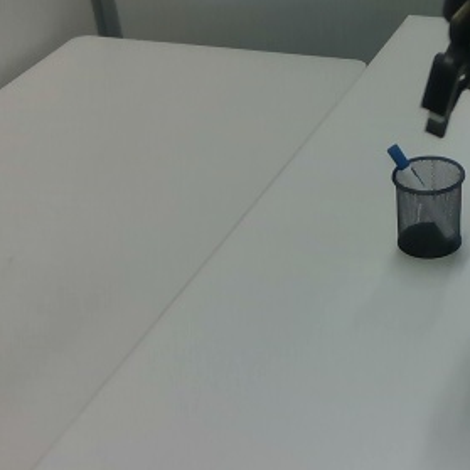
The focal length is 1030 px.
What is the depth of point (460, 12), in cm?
95.5
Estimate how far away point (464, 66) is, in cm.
99.2
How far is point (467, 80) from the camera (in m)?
1.001
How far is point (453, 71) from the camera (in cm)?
96.2
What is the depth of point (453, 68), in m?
0.960
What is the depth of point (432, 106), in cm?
99.5
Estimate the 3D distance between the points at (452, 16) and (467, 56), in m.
0.041
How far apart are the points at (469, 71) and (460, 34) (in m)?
0.043
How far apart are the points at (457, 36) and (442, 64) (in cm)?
3.4
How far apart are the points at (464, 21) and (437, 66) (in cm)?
4.8
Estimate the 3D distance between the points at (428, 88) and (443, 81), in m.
0.016
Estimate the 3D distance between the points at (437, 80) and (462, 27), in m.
0.053
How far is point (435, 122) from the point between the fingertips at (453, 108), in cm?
6.1
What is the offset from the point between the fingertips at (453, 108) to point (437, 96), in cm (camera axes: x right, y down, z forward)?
-2.4, 0.1, -7.2
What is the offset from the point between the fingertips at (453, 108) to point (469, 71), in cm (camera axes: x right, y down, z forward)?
0.6, -2.2, -7.9
